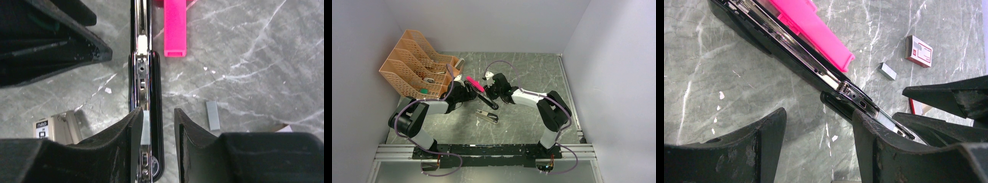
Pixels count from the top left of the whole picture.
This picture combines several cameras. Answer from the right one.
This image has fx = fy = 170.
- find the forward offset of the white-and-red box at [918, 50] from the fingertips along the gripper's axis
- 0.157 metres forward.
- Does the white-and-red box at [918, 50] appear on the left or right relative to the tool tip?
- The answer is right.
